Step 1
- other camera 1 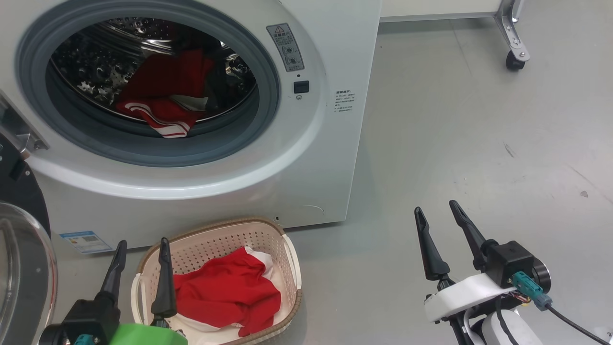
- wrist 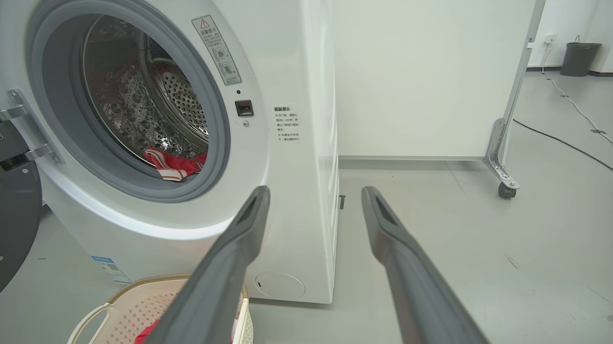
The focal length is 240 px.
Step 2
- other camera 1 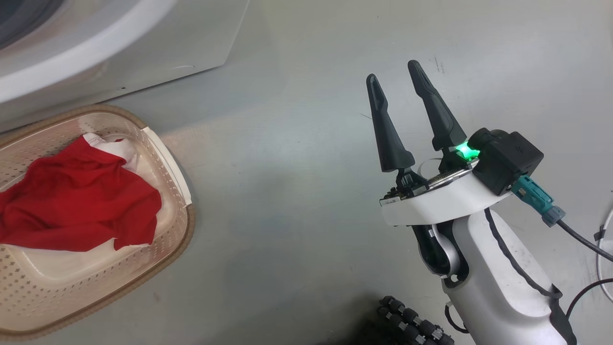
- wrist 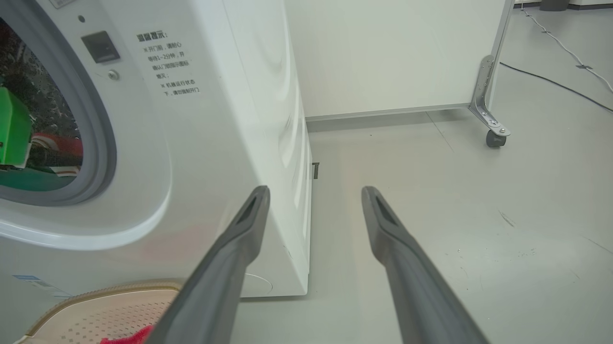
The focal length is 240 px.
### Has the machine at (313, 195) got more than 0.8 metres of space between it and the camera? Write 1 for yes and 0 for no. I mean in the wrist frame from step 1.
0

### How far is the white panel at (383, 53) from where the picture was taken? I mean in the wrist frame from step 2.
That's 0.703 metres.

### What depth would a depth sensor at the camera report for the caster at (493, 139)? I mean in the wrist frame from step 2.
Estimated at 0.699 metres.

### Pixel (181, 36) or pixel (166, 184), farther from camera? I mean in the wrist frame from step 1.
Pixel (166, 184), I'd say.

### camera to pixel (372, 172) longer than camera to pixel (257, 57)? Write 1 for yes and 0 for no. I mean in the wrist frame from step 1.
1

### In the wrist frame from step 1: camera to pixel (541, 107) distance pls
Estimated at 1.562 metres.

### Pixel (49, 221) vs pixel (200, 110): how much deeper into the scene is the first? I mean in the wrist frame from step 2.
Close to 0.137 metres.

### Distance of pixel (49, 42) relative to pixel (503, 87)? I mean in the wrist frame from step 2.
The distance is about 1.413 metres.

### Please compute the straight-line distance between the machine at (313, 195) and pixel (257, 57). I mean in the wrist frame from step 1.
About 0.195 metres, straight-line.

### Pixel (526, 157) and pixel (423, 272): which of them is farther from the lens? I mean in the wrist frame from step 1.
It would be pixel (526, 157).

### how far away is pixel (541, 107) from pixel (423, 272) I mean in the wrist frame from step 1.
Roughly 2.288 metres in a straight line.

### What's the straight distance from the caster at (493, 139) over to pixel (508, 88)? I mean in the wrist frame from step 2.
My estimate is 0.534 metres.

